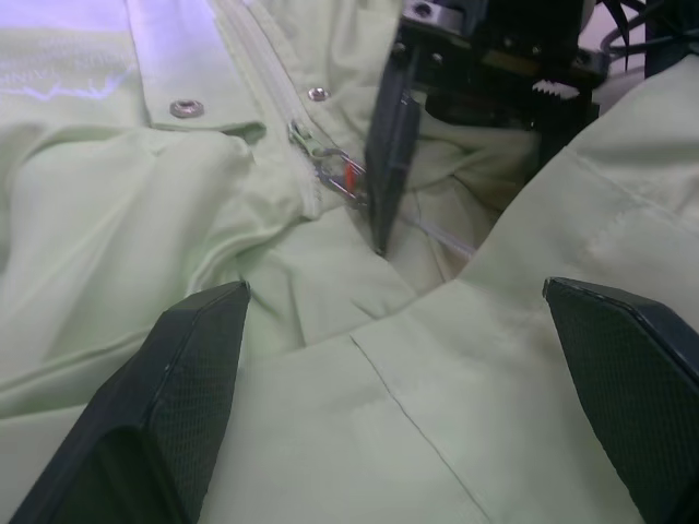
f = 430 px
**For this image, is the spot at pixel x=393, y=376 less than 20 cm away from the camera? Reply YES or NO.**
YES

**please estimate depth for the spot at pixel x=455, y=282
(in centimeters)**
about 14.3 cm

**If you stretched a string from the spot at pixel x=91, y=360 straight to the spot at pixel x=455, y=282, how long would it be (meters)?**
about 0.105 m

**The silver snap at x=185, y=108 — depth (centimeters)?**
about 16.8 cm

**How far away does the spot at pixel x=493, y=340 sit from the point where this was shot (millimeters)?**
about 117 mm

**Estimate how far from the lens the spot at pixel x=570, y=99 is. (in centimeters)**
about 15.2 cm

